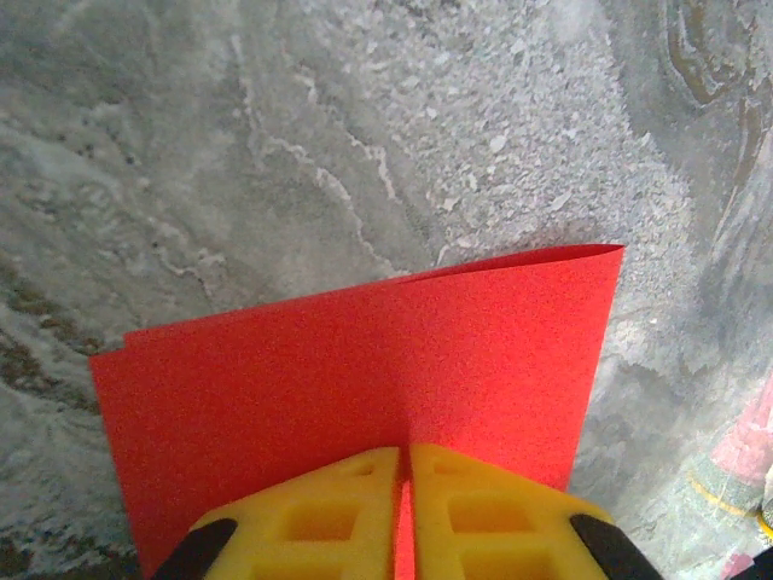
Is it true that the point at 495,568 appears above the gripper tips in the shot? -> No.
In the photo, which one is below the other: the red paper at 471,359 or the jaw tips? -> In the photo, the jaw tips are below the red paper at 471,359.
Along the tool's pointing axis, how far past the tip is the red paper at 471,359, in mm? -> I'd say 8 mm.
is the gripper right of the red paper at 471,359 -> No
